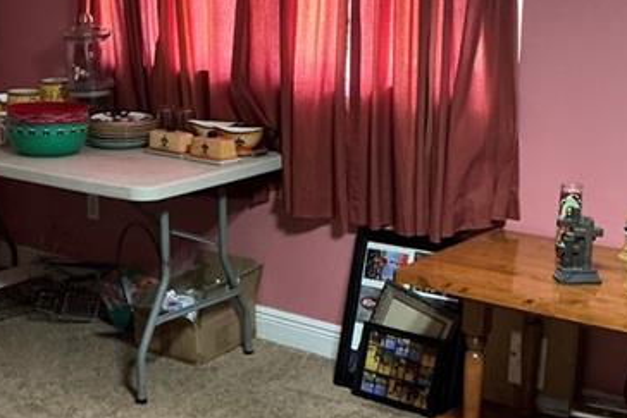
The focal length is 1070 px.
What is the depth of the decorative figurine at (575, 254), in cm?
288.1
